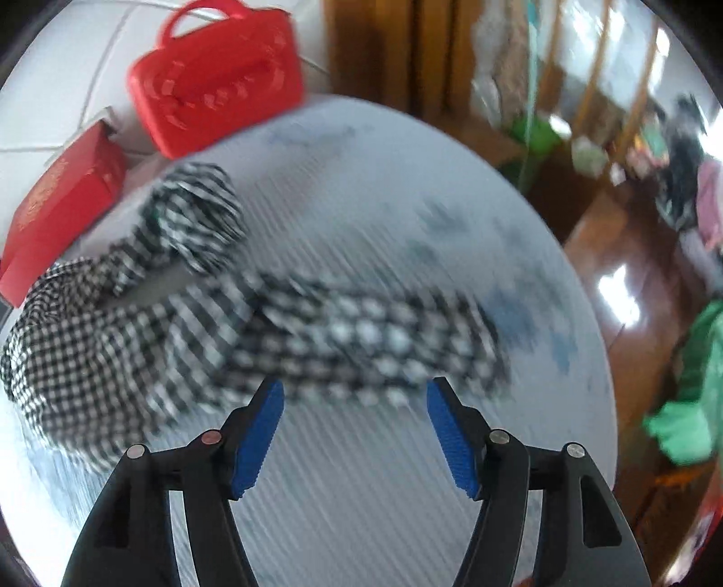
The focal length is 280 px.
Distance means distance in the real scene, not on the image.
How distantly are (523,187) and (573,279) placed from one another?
1.127 m

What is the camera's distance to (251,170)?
33.8 cm

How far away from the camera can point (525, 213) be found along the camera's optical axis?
27.5 centimetres

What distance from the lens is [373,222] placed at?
275 mm

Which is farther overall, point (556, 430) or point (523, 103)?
point (523, 103)

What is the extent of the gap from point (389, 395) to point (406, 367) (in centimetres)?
2.4

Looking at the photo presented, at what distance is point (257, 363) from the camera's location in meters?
0.199

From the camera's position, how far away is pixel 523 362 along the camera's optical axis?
0.657ft

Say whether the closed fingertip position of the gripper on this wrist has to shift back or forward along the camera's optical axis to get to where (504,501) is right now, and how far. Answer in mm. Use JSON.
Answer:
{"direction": "back", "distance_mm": 82}

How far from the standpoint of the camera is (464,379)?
196 mm

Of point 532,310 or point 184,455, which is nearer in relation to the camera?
point 184,455

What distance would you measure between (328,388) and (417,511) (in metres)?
0.114

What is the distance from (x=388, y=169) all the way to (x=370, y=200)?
0.065 metres

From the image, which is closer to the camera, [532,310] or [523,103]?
[532,310]

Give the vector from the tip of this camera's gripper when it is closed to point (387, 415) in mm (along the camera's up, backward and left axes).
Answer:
(-42, -60, -19)

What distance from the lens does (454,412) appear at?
0.291ft

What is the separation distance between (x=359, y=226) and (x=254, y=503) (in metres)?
0.265

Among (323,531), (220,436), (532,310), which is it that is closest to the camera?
(220,436)

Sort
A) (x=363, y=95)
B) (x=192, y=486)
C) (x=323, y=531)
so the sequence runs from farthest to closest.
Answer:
1. (x=363, y=95)
2. (x=323, y=531)
3. (x=192, y=486)

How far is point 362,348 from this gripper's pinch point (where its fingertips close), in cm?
7.4

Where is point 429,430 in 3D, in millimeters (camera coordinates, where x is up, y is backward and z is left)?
(-89, -182, -51)

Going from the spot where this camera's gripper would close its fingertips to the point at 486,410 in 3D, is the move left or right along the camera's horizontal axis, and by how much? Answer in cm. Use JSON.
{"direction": "right", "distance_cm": 9.6}

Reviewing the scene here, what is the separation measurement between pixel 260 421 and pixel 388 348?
0.127 metres

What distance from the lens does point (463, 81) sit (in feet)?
2.185

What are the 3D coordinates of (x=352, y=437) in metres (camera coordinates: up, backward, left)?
(-0.093, -0.183, 0.004)

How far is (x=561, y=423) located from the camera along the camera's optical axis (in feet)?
0.565

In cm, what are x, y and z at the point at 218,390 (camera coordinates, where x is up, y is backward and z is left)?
(-6.5, -18.9, 10.8)
